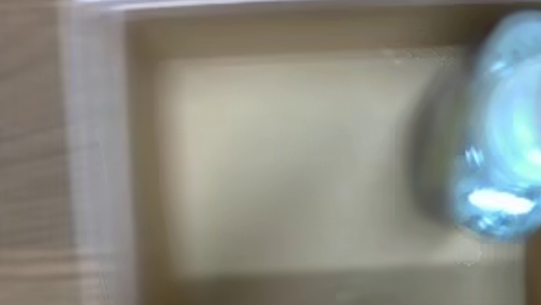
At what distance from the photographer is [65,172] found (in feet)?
1.06

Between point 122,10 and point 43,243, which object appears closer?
point 122,10

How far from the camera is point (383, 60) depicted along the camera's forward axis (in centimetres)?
31.0

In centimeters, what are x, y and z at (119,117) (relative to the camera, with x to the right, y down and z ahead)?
(-5.5, -1.2, 23.3)

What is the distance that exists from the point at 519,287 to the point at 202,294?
16.7 centimetres

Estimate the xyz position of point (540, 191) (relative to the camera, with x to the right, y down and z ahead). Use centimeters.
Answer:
(9.2, 1.3, 19.5)

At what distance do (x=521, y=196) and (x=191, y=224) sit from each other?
17.5cm

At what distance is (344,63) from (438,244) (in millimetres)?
105

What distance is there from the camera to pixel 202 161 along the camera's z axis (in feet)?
1.04

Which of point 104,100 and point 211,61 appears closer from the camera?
point 104,100

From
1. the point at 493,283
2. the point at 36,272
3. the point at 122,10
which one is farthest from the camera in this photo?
the point at 36,272

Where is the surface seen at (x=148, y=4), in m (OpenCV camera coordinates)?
(-0.042, -0.051, 0.223)

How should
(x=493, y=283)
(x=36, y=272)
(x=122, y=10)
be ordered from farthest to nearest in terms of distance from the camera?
1. (x=36, y=272)
2. (x=493, y=283)
3. (x=122, y=10)

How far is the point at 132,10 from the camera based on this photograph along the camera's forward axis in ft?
0.73

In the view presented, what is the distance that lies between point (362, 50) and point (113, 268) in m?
0.16

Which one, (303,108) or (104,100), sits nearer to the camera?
(104,100)

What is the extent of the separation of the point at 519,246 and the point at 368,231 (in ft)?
0.26

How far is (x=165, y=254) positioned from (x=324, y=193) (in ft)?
0.28

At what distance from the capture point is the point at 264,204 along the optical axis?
313 millimetres

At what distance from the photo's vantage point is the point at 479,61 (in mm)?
207

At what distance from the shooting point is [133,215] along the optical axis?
0.25 metres

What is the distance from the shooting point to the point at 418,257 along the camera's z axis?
304 mm

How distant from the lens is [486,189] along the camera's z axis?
20.0 centimetres
